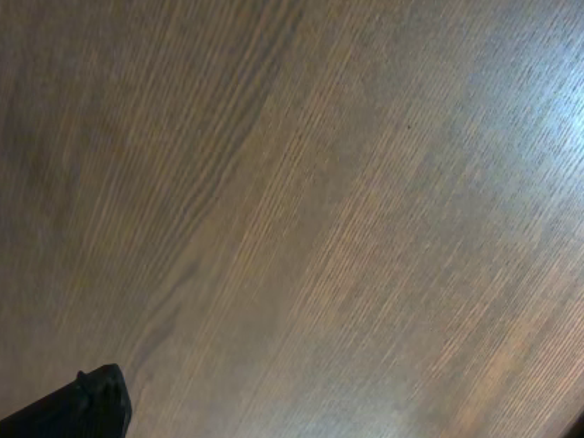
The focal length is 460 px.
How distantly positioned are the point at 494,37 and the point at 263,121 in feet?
0.460

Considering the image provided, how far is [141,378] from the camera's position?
34.5 cm

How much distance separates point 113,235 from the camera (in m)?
0.309

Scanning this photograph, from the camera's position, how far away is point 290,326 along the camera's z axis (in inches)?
12.56

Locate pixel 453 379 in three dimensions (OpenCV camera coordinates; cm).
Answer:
(11.9, 11.8, 32.2)

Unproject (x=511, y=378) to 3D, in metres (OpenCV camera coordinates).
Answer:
(0.162, 0.117, 0.317)

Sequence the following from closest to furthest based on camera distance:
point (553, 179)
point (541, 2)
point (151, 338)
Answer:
point (541, 2)
point (553, 179)
point (151, 338)

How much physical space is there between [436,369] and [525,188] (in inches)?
5.67

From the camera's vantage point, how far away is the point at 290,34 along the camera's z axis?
25.7 centimetres

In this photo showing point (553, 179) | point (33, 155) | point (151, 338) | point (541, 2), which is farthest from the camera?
point (151, 338)

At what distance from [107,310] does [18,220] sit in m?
0.080

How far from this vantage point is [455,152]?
268mm

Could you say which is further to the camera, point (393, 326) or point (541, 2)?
point (393, 326)

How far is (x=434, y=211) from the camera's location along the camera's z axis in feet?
0.923

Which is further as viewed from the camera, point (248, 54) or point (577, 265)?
point (577, 265)

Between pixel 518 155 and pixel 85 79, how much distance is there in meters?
0.259

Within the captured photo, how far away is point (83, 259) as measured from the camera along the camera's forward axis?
1.039 ft

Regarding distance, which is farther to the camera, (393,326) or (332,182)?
(393,326)

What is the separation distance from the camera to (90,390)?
0.290 feet

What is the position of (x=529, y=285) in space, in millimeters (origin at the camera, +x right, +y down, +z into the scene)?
(161, 45, 291)

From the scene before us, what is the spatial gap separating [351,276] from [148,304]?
139mm

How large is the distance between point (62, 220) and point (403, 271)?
0.727ft

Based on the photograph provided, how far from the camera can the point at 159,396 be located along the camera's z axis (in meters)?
0.349
